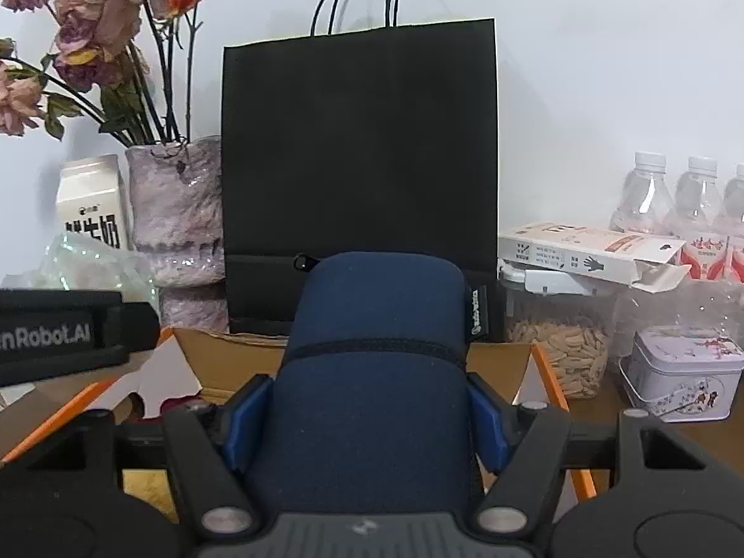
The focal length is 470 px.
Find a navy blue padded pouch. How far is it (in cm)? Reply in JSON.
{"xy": [372, 385], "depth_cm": 11.7}
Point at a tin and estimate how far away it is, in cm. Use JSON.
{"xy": [681, 372], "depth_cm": 32.0}
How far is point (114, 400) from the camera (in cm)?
30.8
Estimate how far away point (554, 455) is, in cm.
7.3
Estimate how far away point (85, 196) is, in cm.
40.9
